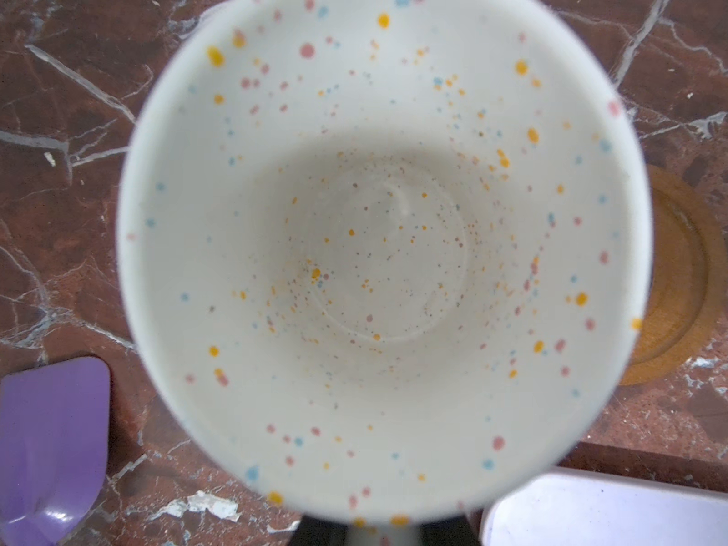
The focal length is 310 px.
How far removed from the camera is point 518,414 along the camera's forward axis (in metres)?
0.060

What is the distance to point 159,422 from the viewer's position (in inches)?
7.65

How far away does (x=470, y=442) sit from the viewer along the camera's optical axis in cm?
6.1

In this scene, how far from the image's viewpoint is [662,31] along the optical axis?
155 millimetres

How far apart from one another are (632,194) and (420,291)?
0.311ft

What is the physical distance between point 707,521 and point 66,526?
348 millimetres

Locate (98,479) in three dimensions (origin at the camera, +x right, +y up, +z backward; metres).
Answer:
(-0.145, -0.107, -0.181)

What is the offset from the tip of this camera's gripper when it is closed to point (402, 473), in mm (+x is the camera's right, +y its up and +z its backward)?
(1, 14, 34)

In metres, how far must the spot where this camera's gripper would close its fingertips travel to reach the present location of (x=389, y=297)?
0.062

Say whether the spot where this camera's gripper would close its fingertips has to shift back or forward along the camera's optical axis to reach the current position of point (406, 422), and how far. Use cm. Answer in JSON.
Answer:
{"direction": "back", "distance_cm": 1.9}

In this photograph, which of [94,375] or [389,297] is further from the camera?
[94,375]

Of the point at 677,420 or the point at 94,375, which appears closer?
the point at 677,420

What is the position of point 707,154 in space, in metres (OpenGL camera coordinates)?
(0.189, 0.061, -0.154)

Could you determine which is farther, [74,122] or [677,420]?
[74,122]

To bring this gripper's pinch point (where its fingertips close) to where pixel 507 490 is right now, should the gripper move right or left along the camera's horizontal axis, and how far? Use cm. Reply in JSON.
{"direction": "right", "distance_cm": 1.9}

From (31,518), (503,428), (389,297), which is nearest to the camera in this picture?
(503,428)

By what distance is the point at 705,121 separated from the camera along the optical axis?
0.154m

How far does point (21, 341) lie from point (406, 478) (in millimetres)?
259

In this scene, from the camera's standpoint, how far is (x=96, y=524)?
201 millimetres

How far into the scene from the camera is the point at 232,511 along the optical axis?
0.191m

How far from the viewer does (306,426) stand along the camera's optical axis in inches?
2.74

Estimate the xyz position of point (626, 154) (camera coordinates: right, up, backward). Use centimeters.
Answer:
(4.3, 1.8, -4.7)

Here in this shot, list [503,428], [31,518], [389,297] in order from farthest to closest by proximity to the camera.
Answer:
[31,518] → [389,297] → [503,428]

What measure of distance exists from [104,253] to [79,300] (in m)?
0.031

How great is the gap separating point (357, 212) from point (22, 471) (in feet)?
0.735

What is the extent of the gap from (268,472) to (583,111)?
3.19 inches

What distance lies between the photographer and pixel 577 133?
2.06 inches
